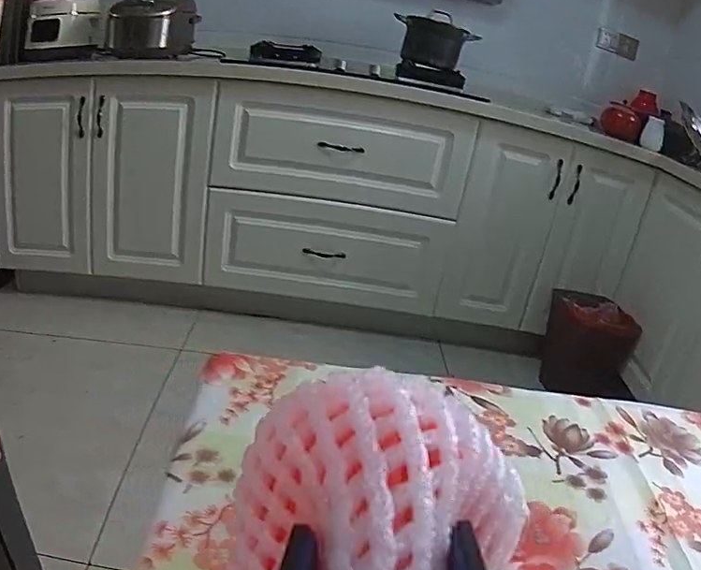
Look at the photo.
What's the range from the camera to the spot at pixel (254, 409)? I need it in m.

0.441m.

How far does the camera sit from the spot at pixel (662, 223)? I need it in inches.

61.7in from the camera.

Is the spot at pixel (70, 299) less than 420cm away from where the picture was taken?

yes

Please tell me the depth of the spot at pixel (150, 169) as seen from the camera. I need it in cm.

164.8cm.

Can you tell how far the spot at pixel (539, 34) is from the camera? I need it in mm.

Maybe 1968mm.

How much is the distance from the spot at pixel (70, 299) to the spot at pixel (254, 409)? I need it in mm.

1638mm or so.

